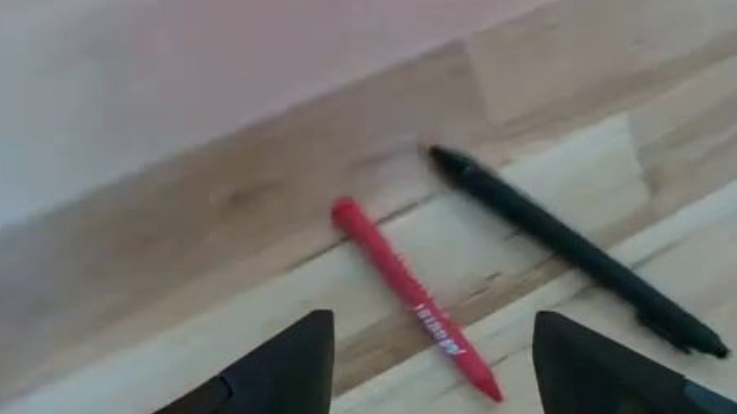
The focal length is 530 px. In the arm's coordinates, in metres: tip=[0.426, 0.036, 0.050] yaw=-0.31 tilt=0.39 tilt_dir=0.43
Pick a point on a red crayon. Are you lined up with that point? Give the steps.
Red crayon: at (353, 223)
Where the gripper would land: (373, 292)
Gap right in the picture ≈ -0.006 m
Gap up in the picture ≈ 0.022 m
Picture right, in the arm's axes = (cos(yaw), sin(yaw)) = (cos(-0.31), sin(-0.31)) = (0.952, -0.305)
Picture up, in the arm's axes = (-sin(yaw), cos(yaw)) = (0.305, 0.952)
Move = gap right * picture right + gap up * picture up = -0.006 * (0.952, -0.305) + 0.022 * (0.305, 0.952) = (0.001, 0.023) m
Goal = tip + move = (0.426, 0.036) + (0.001, 0.023) = (0.427, 0.059) m
Length of the move = sqrt(0.001^2 + 0.023^2) = 0.023 m
Lined up (within 0.02 m)? 0.023 >= 0.02, so no
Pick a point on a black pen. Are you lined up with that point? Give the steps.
Black pen: at (663, 315)
Where the gripper would land: (373, 292)
Gap right in the picture ≈ 0.109 m
Gap up in the picture ≈ -0.013 m
Picture right, in the arm's axes = (cos(yaw), sin(yaw)) = (cos(-0.31), sin(-0.31)) = (0.952, -0.305)
Picture up, in the arm's axes = (-sin(yaw), cos(yaw)) = (0.305, 0.952)
Move = gap right * picture right + gap up * picture up = 0.109 * (0.952, -0.305) + (-0.013) * (0.305, 0.952) = (0.100, -0.046) m
Goal = tip + move = (0.426, 0.036) + (0.100, -0.046) = (0.526, -0.010) m
Length of the move = sqrt(0.100^2 + (-0.046)^2) = 0.110 m
Lined up (within 0.02 m)? 0.110 >= 0.02, so no
